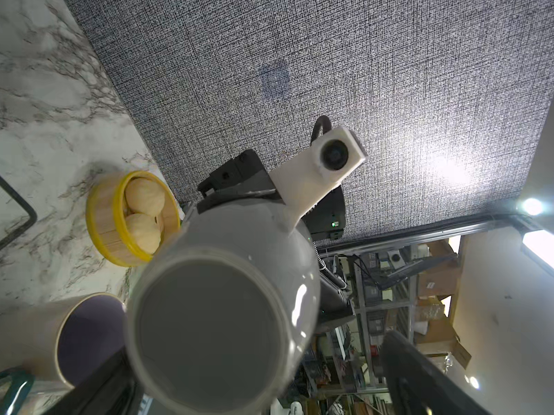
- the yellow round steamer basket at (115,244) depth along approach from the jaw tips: 25.0 cm
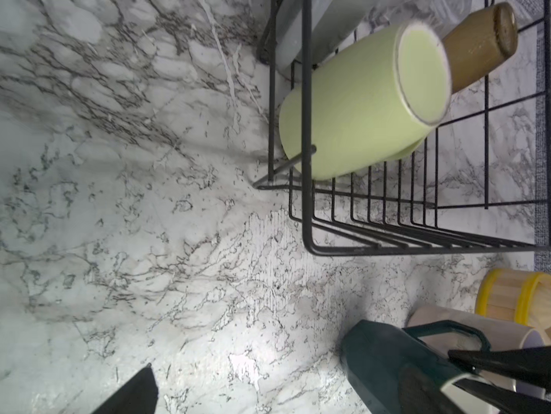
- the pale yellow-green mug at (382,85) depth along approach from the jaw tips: 10.2 cm
